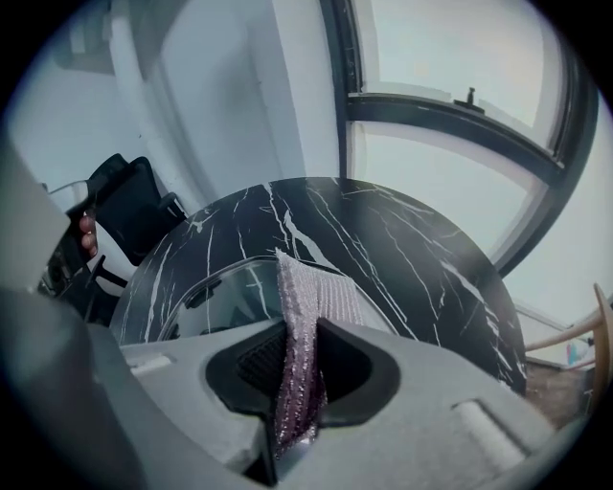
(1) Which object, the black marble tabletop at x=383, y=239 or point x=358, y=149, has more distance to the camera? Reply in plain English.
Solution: The more distant is point x=358, y=149.
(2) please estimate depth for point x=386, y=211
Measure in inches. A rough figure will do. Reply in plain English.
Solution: 10 in or so.
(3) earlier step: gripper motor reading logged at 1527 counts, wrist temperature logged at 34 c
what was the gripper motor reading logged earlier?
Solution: the gripper motor reading was 1527 counts.
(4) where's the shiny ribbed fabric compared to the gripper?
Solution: it's between the gripper's jaws, with part of it sticking out over the table.
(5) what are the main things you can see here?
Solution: round table, shiny cloth, gripper, office chair, window
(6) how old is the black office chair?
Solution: can't tell how old the chair is just from a photo.
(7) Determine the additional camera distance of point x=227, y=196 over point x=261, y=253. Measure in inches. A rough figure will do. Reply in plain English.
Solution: Roughly 7 in.
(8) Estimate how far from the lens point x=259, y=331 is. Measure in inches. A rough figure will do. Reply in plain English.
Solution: Roughly 3 in.
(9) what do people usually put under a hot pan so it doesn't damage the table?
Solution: a trivet or heat mat
